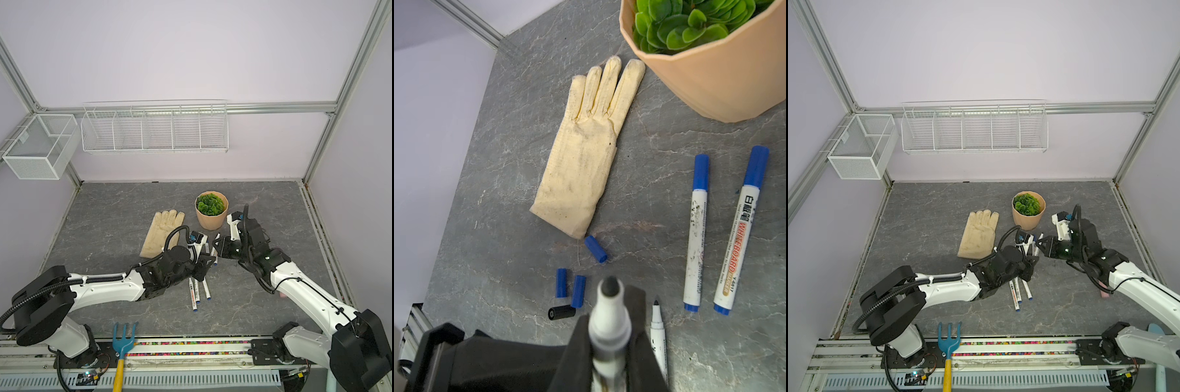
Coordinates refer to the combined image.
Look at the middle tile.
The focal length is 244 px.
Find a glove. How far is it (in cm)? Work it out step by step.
Pixel: (582, 157)
Endpoints: (556, 227), (615, 55)
Size in pixels = √((615 - 556)² + (227 - 55)²) = 182 px
Physical size ≈ 24.6 cm
Depth = focal length × physical size / size in pixels = 244 × 24.6 / 182 = 33.0 cm
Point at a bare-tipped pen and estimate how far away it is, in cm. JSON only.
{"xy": [658, 338], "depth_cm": 22.6}
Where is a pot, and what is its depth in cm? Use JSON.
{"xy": [725, 78], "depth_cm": 16.4}
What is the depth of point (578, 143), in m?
0.363
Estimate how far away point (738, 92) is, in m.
0.181
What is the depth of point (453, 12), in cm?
63.7
